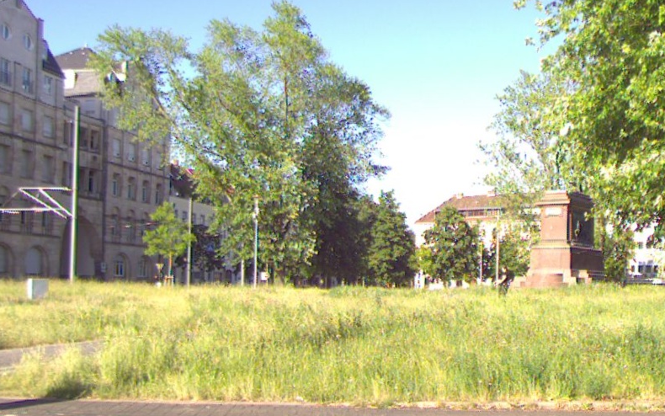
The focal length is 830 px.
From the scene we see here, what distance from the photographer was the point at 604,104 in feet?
63.4

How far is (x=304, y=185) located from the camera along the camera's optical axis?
63133mm

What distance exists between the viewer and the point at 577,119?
1829 centimetres

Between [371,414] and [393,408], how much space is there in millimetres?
608

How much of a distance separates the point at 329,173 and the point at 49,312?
161 feet

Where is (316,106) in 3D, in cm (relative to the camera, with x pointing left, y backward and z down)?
(115, -6454, -734)

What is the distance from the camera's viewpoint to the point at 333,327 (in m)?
13.9

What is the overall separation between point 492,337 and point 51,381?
6.16 m

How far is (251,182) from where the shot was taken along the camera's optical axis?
60.6 meters

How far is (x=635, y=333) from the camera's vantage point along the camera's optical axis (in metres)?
11.7

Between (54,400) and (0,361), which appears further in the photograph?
(0,361)

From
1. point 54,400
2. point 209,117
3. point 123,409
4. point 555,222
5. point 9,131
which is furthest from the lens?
point 9,131

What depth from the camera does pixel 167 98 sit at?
63.2 metres

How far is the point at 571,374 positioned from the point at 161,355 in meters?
5.62

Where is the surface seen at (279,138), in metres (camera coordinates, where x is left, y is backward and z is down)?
(3.76, -60.67, -4.69)

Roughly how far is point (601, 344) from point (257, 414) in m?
5.46

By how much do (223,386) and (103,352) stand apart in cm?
237

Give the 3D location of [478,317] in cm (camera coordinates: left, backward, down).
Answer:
(-277, -1540, 200)

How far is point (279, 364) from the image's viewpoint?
35.3 ft

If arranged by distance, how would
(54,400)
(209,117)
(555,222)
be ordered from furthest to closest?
(209,117) > (555,222) > (54,400)

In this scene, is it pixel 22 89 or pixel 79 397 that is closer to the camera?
pixel 79 397

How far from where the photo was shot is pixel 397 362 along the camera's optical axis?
10357 millimetres

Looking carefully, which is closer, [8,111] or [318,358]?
[318,358]
